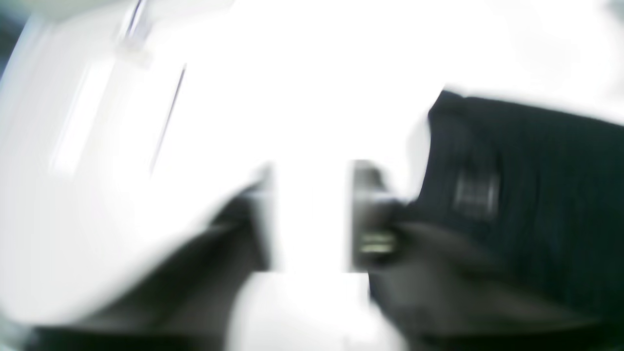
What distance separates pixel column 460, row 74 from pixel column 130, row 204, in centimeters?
Around 42.8 cm.
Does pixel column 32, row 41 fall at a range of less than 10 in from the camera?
No.
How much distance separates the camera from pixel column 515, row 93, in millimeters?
Estimated at 203 mm.
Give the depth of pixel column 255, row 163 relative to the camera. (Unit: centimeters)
Close to 29.3 cm.
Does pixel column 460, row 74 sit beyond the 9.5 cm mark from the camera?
Yes.
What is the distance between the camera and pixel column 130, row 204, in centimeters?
Depth: 37.0 cm.
